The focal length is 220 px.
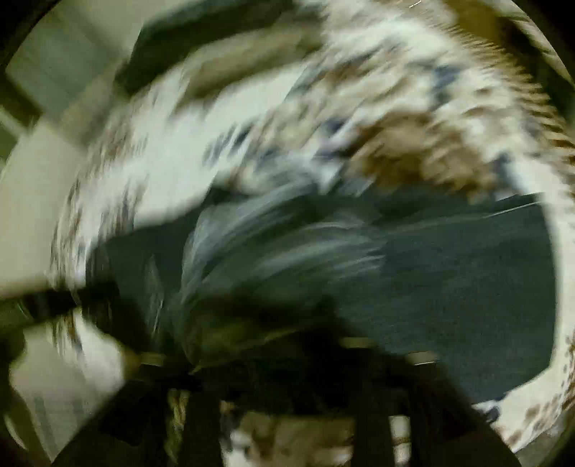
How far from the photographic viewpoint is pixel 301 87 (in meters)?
0.27

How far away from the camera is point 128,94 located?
2.334 ft

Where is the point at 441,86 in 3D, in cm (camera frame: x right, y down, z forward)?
(21.0, -20.8, 18.2)

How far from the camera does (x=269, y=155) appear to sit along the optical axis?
23.8cm

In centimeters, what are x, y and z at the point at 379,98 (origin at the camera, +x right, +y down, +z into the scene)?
(11.6, -17.5, 21.1)

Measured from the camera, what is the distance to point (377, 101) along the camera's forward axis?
21.0 centimetres

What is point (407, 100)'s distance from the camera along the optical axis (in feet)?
0.64

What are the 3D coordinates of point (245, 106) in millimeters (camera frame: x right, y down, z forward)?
(-63, -215, 299)

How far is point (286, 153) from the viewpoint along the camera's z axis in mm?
229

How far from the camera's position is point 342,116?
0.721ft

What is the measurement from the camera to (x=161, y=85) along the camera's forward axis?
0.51 m

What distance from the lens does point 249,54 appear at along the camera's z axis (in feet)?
1.09
